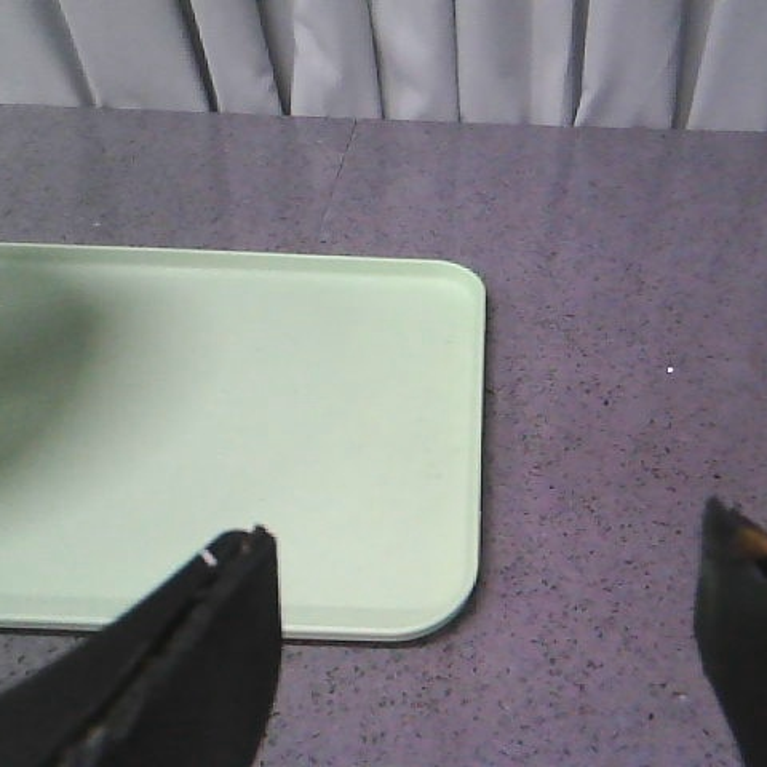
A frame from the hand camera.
From the hand's current position, the tray @ (162, 398) is to the left.
Ignoring sideways offset, the tray @ (162, 398) is ahead of the fingertips along the approach axis by 0.29 m.
